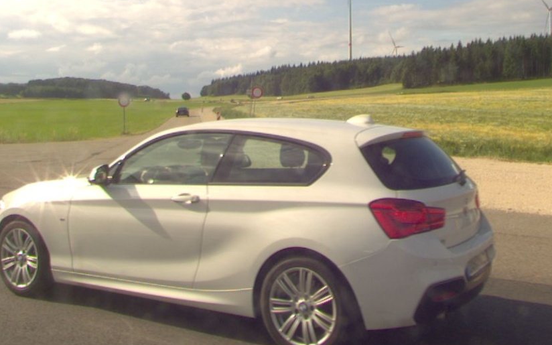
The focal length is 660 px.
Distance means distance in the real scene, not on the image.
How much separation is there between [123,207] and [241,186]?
105 centimetres

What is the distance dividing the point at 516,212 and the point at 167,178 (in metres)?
6.89

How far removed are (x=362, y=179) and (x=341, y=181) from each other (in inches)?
5.1

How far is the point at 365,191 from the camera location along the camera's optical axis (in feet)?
13.1

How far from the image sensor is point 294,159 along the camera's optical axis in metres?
5.21

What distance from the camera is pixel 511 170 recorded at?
59.6 ft

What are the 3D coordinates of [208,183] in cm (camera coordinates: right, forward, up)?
(-47, 465, -7)

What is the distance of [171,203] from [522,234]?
5.28 m

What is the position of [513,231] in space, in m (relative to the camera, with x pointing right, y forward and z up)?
(3.02, 8.44, -0.71)

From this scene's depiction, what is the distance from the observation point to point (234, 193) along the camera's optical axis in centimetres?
437

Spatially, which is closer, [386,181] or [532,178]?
[386,181]

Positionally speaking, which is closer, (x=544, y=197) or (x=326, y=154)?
(x=326, y=154)

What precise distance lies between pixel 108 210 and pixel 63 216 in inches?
18.9

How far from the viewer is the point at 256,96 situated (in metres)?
42.1

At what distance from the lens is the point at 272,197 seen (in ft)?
13.8

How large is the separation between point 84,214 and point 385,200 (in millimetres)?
2390

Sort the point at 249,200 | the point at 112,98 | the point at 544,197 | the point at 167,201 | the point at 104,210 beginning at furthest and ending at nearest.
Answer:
the point at 112,98, the point at 544,197, the point at 104,210, the point at 167,201, the point at 249,200

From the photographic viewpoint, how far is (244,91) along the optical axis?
4299 centimetres

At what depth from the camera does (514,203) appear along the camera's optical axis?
37.8 ft

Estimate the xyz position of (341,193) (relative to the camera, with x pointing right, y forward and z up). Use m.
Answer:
(0.40, 4.05, -0.12)

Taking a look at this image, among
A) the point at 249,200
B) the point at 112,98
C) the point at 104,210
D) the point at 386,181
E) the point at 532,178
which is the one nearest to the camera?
the point at 386,181

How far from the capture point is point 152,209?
15.4 ft

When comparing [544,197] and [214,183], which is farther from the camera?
[544,197]
